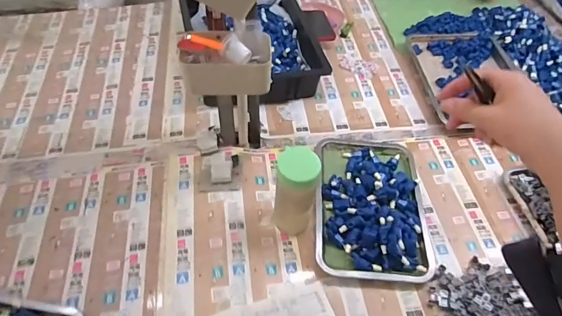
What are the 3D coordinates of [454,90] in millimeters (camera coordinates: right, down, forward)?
(172, -67, 375)

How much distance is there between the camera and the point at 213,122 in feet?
2.822

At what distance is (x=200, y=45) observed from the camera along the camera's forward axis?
1.880ft

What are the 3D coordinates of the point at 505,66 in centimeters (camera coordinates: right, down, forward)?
(59.0, -24.1, 99.6)

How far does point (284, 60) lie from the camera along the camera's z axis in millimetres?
949

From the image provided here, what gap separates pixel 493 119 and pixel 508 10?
37.91 inches

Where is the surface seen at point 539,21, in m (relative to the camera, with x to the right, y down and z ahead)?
(0.709, -0.373, 1.038)

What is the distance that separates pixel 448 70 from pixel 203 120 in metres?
0.655

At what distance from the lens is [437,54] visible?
1035mm

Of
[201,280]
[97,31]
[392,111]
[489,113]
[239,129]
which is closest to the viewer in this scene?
[489,113]

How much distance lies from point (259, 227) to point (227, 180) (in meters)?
0.113

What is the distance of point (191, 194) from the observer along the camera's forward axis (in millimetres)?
736

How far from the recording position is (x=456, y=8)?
1.196 meters

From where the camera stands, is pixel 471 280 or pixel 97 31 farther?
pixel 97 31

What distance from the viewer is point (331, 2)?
119.8cm

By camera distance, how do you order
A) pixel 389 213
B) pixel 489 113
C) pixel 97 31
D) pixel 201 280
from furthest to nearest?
pixel 97 31, pixel 389 213, pixel 201 280, pixel 489 113

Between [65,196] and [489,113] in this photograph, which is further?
[65,196]

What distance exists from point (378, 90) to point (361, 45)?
0.593 feet

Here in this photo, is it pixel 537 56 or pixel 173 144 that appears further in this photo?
pixel 537 56

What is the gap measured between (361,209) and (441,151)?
0.905 ft

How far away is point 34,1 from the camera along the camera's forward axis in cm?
196.3

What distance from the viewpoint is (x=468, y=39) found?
3.394 feet

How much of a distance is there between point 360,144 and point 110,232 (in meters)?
0.530
